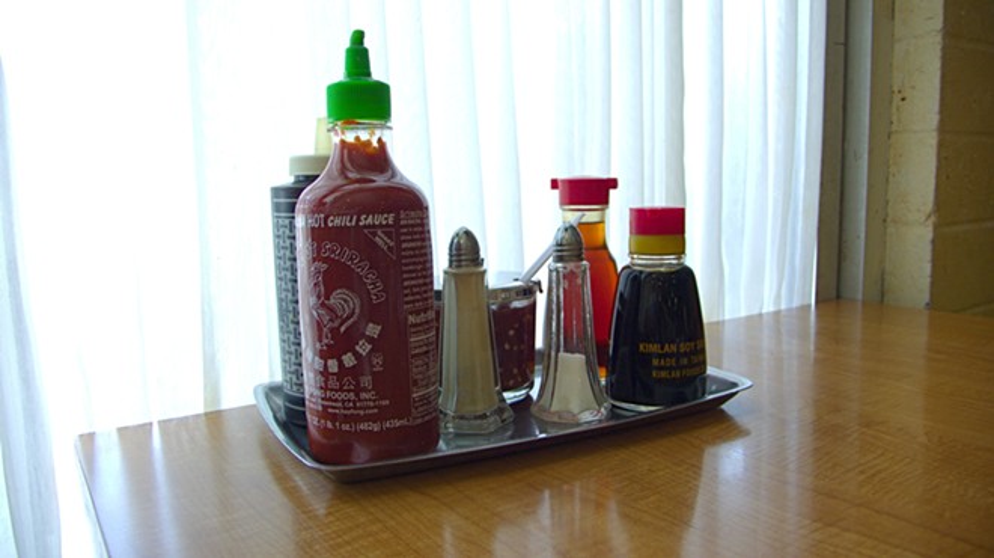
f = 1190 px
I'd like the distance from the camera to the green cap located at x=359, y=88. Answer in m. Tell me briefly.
About 0.576 m.
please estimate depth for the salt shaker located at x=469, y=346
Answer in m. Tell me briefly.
About 0.641 m.
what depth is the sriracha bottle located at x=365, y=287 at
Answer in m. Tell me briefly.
Roughly 0.573 m.
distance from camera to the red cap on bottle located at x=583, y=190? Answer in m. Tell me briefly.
0.699 m, roughly.
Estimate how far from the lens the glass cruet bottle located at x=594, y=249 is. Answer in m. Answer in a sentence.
That's 0.727 m.
